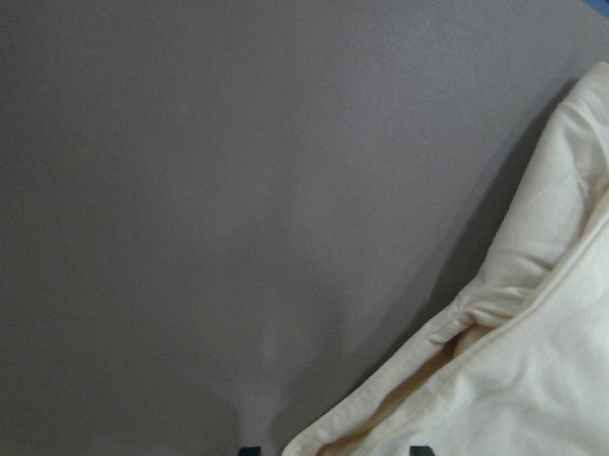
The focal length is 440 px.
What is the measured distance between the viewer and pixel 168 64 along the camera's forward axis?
0.15 m

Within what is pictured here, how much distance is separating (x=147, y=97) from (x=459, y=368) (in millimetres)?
146

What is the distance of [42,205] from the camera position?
141 mm

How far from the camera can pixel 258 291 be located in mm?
162

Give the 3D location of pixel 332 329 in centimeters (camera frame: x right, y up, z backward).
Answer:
(1.1, -3.8, -17.0)

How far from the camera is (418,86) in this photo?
0.598ft

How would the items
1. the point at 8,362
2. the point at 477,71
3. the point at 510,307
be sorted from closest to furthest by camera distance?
1. the point at 8,362
2. the point at 510,307
3. the point at 477,71

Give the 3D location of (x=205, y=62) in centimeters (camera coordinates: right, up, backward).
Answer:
(-3.5, 6.0, -15.7)

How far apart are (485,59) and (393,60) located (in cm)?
4.6

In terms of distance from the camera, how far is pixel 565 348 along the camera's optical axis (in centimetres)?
17.3

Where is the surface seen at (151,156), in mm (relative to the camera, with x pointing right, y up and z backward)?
(-52, 25, -151)

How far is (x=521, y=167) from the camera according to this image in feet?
0.66

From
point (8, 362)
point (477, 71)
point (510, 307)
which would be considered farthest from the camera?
point (477, 71)

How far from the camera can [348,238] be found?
173mm

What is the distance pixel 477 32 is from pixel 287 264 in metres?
0.13

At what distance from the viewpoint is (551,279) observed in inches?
6.43

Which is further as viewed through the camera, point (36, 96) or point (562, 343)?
point (562, 343)

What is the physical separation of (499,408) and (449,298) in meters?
0.04

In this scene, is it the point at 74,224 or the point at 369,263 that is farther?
the point at 369,263

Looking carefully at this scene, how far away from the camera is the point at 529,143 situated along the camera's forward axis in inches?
7.93

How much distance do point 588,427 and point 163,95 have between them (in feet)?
0.69

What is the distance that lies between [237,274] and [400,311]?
0.07 m
